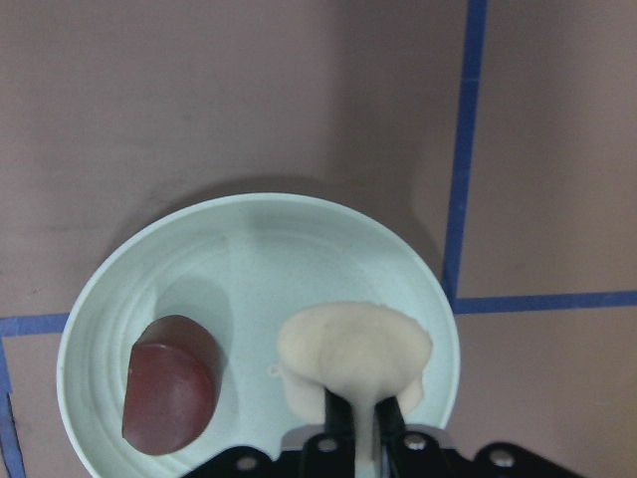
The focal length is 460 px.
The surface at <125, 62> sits 20 cm from the camera.
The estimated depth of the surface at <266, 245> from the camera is 23 cm.
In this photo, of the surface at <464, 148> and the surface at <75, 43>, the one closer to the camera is the surface at <75, 43>.
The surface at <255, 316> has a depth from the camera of 24 cm.
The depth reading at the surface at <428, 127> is 23 cm.
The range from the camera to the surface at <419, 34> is 22 cm.
